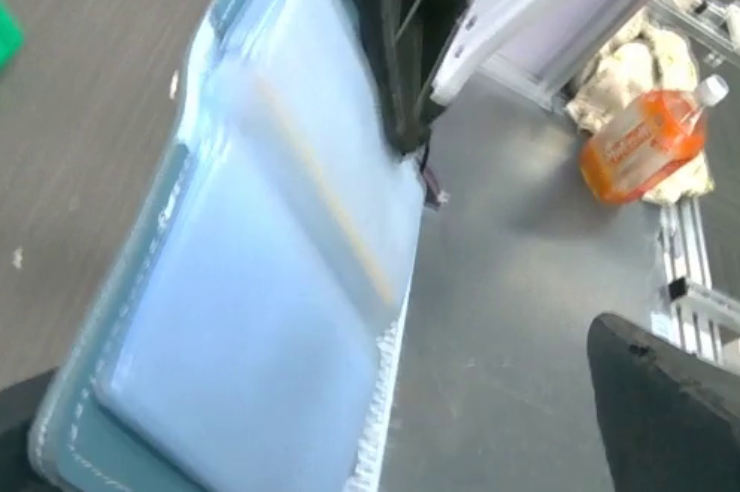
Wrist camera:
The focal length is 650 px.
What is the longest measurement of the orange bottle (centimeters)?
20.6

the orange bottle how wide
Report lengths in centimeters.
9.9

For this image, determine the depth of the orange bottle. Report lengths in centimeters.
79.5

